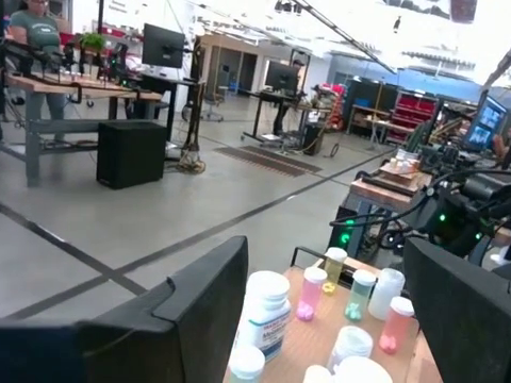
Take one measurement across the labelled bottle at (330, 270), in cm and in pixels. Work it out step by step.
Actual size ≈ 6.8 cm
Opposite edges: (323, 292), (338, 248)
Size in pixels = √((338 − 323)² + (292 − 248)²) = 46 px
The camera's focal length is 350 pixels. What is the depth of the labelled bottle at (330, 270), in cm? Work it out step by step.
Distance from the camera = focal length × actual size ÷ size in pixels = 350 × 6.8 ÷ 46 = 51.7 cm
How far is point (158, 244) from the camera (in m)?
2.375
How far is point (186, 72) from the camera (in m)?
4.206
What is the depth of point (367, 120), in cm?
534.1
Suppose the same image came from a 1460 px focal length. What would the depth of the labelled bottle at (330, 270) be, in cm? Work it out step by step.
Distance from the camera = focal length × actual size ÷ size in pixels = 1460 × 6.8 ÷ 46 = 215.8 cm
